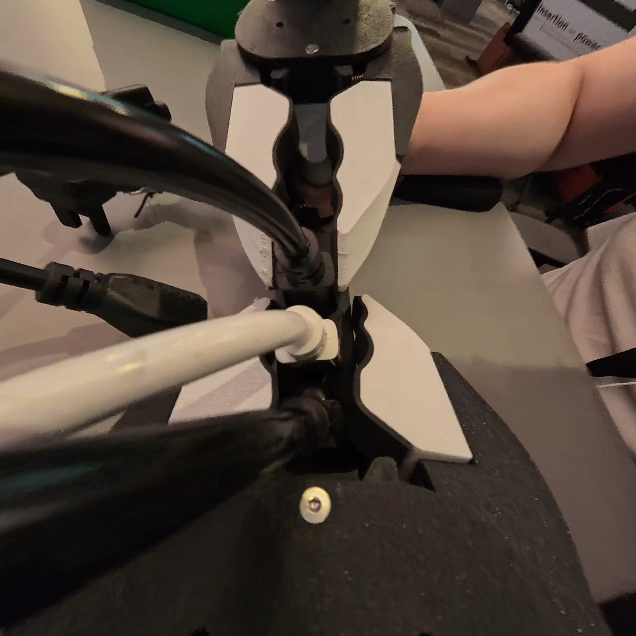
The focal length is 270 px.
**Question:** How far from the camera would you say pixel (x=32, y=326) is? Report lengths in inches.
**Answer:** 5.4 inches

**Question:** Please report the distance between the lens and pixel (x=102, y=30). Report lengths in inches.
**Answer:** 9.7 inches

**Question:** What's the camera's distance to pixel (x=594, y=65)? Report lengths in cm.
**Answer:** 24.3 centimetres

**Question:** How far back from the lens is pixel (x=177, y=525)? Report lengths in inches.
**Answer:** 1.6 inches

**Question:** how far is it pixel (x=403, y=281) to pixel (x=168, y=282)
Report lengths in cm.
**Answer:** 17.3 centimetres

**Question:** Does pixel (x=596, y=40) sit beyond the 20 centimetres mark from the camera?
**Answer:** yes

